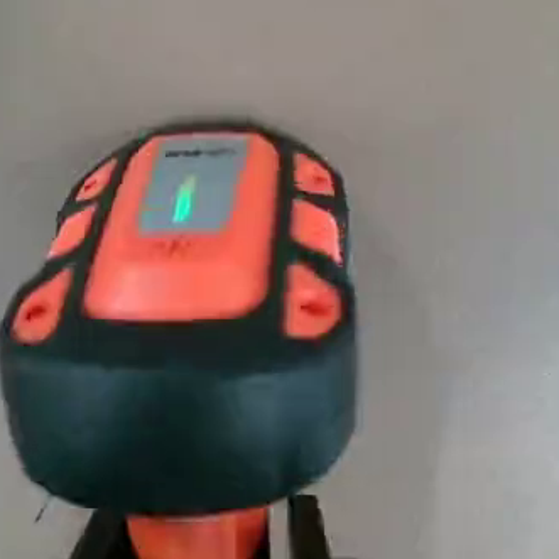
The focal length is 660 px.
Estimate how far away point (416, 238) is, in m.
0.18
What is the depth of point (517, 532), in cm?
20.3
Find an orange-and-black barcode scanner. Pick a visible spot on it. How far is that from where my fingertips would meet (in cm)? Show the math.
Where the fingertips would meet: at (212, 524), depth ≈ 15.6 cm
Orange-and-black barcode scanner: at (176, 343), depth ≈ 10.2 cm
Forward = object depth - fingertip depth = 10.2 - 15.6 = -5.4 cm
Right of the fingertips ≈ -0.3 cm
Down from the fingertips ≈ -4.7 cm
Straight-line distance = sqrt(forward^2 + right^2 + down^2) = sqrt((-5.4)^2 + (-0.3)^2 + (-4.7)^2) = 7.2 cm
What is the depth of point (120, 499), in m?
0.10
